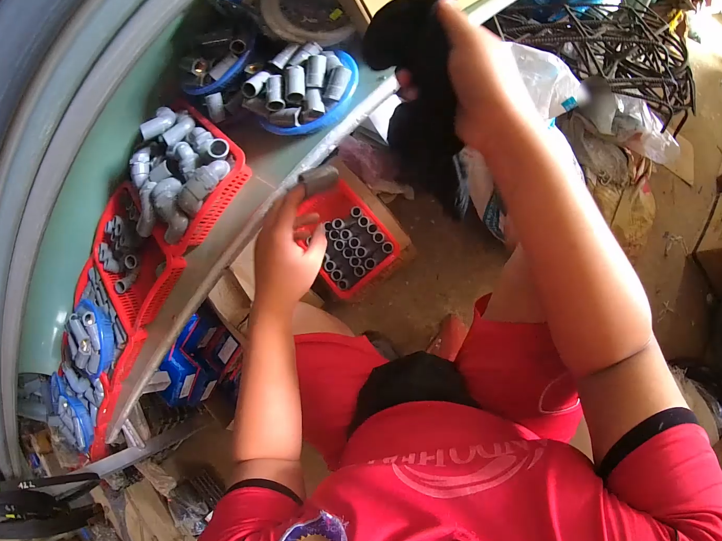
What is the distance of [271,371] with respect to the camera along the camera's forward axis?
37.4 centimetres

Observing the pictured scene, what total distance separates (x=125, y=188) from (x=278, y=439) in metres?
0.588

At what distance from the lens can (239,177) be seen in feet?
1.546

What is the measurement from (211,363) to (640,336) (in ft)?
3.502

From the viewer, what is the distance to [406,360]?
1.557 feet

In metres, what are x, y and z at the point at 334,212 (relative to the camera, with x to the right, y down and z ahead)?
(-0.070, -0.157, 0.853)

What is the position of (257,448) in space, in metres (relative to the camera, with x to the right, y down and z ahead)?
(-0.131, 0.222, 0.345)

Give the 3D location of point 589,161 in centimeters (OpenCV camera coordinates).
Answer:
(75.8, -37.6, 83.3)

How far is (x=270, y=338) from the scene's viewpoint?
1.234 ft

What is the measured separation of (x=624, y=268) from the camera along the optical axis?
0.209 meters

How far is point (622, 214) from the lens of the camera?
31.54 inches

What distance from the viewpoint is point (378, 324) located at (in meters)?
1.110

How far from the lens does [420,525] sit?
16.8 centimetres

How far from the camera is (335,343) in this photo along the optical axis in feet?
1.735
